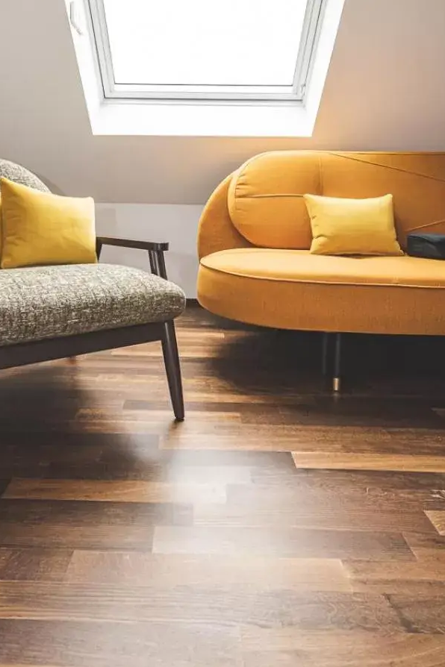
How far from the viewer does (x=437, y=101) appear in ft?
10.2

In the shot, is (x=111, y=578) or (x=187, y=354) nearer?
(x=111, y=578)

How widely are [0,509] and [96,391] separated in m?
0.83

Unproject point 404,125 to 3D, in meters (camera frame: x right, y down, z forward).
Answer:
(0.98, -1.13, 3.22)

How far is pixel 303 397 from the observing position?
237 cm

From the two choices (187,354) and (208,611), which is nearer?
(208,611)

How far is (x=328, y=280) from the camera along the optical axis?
232cm

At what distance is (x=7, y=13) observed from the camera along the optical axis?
258cm

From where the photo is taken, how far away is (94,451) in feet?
6.07

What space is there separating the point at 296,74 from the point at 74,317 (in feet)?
7.28

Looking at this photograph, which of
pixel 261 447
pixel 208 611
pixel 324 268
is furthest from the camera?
pixel 324 268

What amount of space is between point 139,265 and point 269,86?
4.25 ft

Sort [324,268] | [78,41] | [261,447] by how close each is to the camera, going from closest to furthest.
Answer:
[261,447]
[324,268]
[78,41]

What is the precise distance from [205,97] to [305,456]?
2.27 m

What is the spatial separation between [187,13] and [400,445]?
2.45 meters

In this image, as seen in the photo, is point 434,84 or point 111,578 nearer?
point 111,578

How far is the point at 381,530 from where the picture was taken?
1525 millimetres

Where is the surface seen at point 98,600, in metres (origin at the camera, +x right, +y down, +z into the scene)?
(-0.24, 0.51, 1.24)

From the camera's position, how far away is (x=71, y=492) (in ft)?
5.33

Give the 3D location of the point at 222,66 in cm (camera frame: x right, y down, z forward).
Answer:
(0, -151, 327)

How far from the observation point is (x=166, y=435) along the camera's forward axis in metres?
1.97

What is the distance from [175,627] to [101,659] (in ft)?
0.48

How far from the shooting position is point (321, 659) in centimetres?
114
